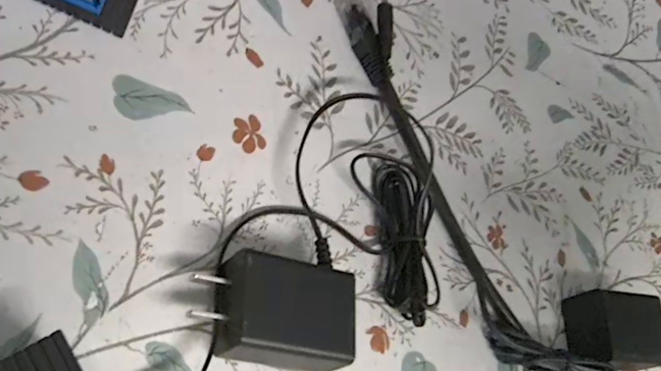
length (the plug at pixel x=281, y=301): 53 millimeters
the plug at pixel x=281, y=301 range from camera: 251 millimeters
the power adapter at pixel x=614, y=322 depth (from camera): 341 millimeters
